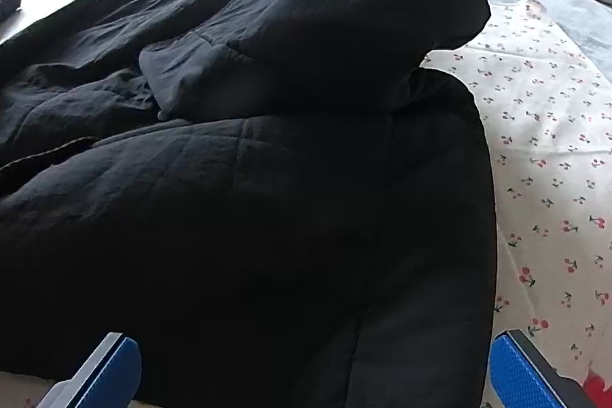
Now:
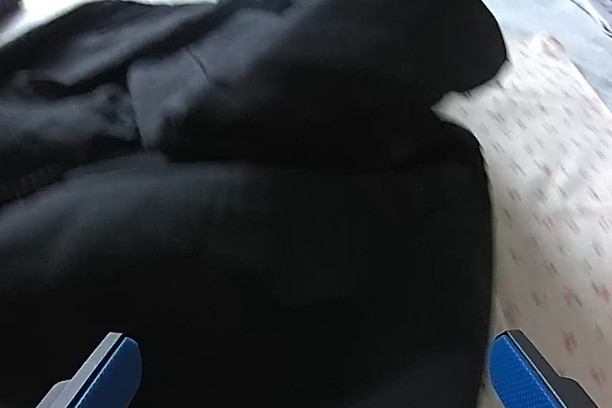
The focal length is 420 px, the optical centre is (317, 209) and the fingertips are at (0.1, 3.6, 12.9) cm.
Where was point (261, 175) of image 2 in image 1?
[273, 126]
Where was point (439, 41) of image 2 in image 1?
out of view
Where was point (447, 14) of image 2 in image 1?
out of view
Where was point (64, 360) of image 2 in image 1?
[94, 313]
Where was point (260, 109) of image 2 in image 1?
[268, 67]
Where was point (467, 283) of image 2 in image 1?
[470, 212]
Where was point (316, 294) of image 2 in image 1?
[331, 223]
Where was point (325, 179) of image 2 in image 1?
[331, 124]
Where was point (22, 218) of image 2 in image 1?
[47, 188]
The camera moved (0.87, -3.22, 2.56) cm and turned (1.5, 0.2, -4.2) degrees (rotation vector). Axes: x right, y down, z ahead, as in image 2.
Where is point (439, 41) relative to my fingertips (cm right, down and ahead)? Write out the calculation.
In image 1: out of view, so can't triangulate
Depth ≈ 25.4 cm
Right of the camera ≈ 8.1 cm
Down from the camera ≈ -11.1 cm
From the fingertips = (right, down, depth) − fingertips = (8.1, -11.1, 25.4) − (0.1, 3.6, 12.9) = (8.0, -14.7, 12.5) cm
Is that point where the fingertips would close? no
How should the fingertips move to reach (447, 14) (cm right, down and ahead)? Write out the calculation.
In image 1: out of view, so can't triangulate
Depth ≈ 25.2 cm
Right of the camera ≈ 8.8 cm
Down from the camera ≈ -13.2 cm
From the fingertips = (right, down, depth) − fingertips = (8.8, -13.2, 25.2) − (0.1, 3.6, 12.9) = (8.7, -16.8, 12.3) cm
Is that point where the fingertips would close? no
